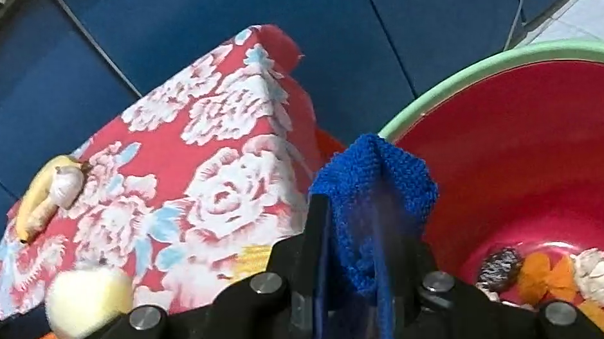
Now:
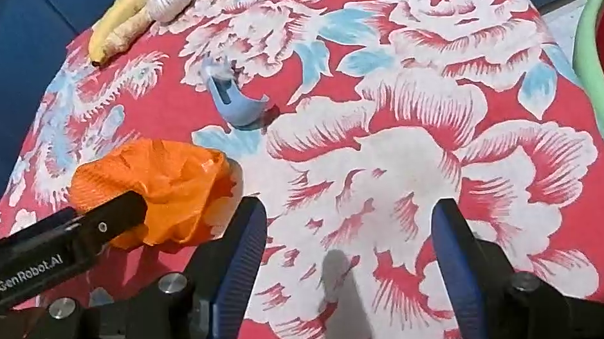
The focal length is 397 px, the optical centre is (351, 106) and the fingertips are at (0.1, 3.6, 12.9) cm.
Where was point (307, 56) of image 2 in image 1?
[140, 251]
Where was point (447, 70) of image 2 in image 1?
[213, 266]
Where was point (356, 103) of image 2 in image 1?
[162, 293]
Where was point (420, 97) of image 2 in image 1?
[195, 290]
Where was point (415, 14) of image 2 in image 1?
[202, 213]
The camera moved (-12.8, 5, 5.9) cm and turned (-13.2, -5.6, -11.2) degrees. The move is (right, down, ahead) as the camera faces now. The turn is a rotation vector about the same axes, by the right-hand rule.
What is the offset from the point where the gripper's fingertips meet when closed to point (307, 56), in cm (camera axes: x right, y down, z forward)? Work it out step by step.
In image 1: (140, 251)
Lens distortion: too large to triangulate
Depth ≈ 24.5 cm
Right of the camera = (x - centre x) * depth / focal length = (307 - 351) * 24.5 / 397 = -2.7 cm
Down from the camera = (y - centre y) * depth / focal length = (56 - 106) * 24.5 / 397 = -3.1 cm
From the fingertips = (right, down, depth) - fingertips = (-2.7, -3.1, 24.5) - (0.1, 3.6, 12.9) = (-2.8, -6.7, 11.6) cm
Between the fingers? no
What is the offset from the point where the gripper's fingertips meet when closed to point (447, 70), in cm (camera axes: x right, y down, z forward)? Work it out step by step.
In image 1: (213, 266)
Lens distortion: too large to triangulate
Depth ≈ 19.7 cm
Right of the camera = (x - centre x) * depth / focal length = (447 - 351) * 19.7 / 397 = 4.8 cm
Down from the camera = (y - centre y) * depth / focal length = (70 - 106) * 19.7 / 397 = -1.8 cm
From the fingertips = (right, down, depth) - fingertips = (4.8, -1.8, 19.7) - (0.1, 3.6, 12.9) = (4.7, -5.4, 6.8) cm
Between the fingers? no
